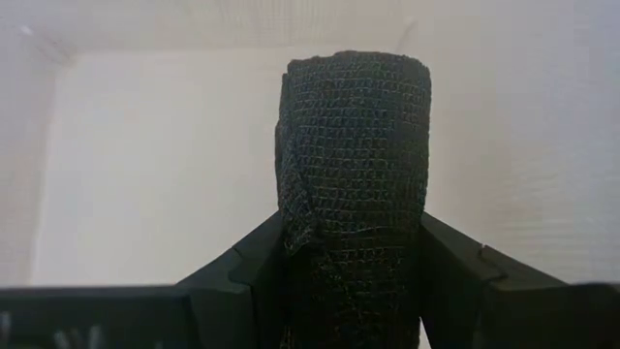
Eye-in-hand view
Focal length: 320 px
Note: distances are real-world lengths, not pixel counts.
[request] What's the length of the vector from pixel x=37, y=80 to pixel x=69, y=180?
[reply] 7.6cm
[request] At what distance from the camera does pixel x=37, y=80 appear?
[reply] 21.4cm
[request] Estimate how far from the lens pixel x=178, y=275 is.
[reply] 19.2cm
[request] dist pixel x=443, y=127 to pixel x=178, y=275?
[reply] 20.2cm
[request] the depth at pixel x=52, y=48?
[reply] 21.9cm
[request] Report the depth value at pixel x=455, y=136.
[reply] 22.1cm
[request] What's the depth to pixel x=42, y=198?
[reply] 19.9cm
